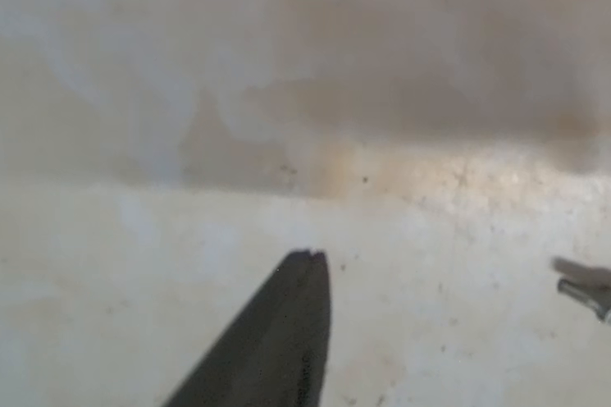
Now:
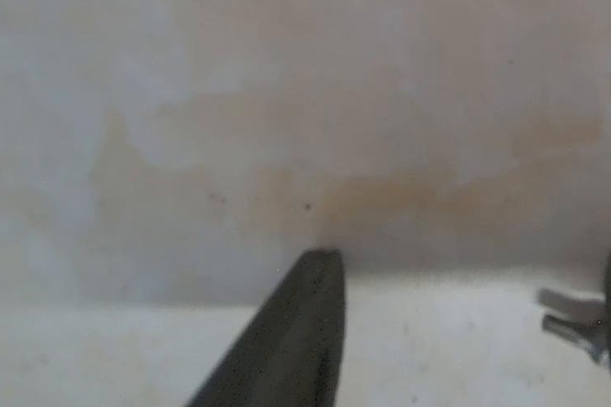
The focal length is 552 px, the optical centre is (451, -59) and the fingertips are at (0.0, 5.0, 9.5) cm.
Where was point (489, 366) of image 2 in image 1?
[508, 321]
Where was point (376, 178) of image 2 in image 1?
[425, 158]
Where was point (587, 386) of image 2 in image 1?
[591, 341]
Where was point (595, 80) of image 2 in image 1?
out of view
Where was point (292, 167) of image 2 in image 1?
[355, 145]
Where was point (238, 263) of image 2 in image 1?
[302, 227]
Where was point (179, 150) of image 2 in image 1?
[259, 126]
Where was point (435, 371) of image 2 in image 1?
[463, 324]
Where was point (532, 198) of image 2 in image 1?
[555, 178]
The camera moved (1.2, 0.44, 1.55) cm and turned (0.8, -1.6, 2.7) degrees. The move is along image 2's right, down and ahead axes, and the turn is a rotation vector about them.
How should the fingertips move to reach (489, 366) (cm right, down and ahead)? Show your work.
Match in image 1: (508, 321)
Lens distortion: small
Without the rotation = (508, 321) rotated by (-0.8, 1.6, -2.7) degrees = (543, 330)
Parallax in x = 543 − 489 = 54 px
Pixels from centre = 543 − 451 = 92 px
Depth = (focal length × move right − pixels from centre × move ahead) / parallax = (552 × 1.2 − 92 × 1.55) / 54 = (662.4 − 142.6) / 54 = 519.8 / 54 = 9.6 cm
Right of the camera ≈ 0.6 cm
Down from the camera ≈ 6.9 cm
Offset = (right, down, depth) − fingertips = (0.6, 6.9, 9.6) − (0.0, 5.0, 9.5) = (0.6, 1.9, 0.1) cm
Would the fingertips close on that exact spot? maybe
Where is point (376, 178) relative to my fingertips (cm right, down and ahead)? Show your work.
Match in image 1: (425, 158)
Lens distortion: small
Without the rotation = (425, 158) rotated by (-0.8, 1.6, -2.7) degrees = (451, 167)
Parallax in x = 451 − 376 = 75 px
Pixels from centre = 451 − 451 = 0 px
Depth = (focal length × move right − pixels from centre × move ahead) / parallax = (552 × 1.2 − 0 × 1.55) / 75 = (662.4 − 0) / 75 = 662.4 / 75 = 8.8 cm
Right of the camera ≈ -1.2 cm
Down from the camera ≈ 3.5 cm
Offset = (right, down, depth) − fingertips = (-1.2, 3.5, 8.8) − (0.0, 5.0, 9.5) = (-1.2, -1.5, -0.7) cm
Would the fingertips close on that exact spot? maybe
